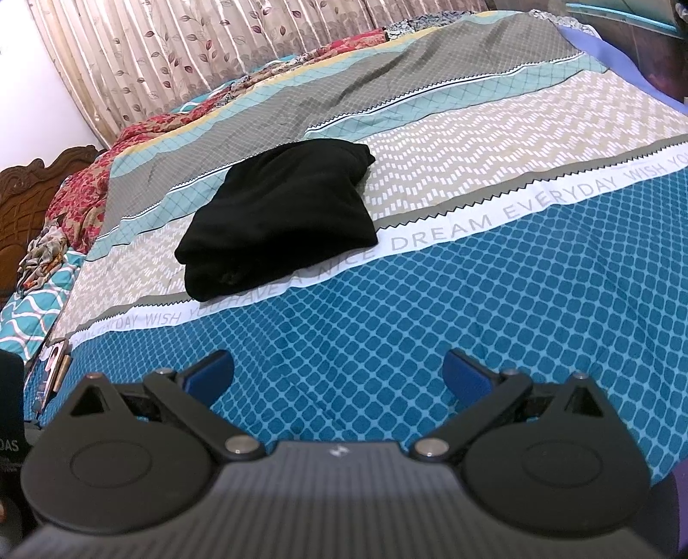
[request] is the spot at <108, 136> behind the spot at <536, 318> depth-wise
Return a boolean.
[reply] True
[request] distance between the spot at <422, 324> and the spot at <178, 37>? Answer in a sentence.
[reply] I get 1.473 meters.
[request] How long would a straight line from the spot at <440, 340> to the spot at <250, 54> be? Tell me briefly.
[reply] Estimated: 1.352 meters.
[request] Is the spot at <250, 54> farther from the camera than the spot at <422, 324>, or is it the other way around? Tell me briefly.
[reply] The spot at <250, 54>, I'd say.
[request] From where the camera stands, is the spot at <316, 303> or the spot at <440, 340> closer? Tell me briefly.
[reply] the spot at <440, 340>
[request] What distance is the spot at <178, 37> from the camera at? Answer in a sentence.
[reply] It's 0.952 meters away.
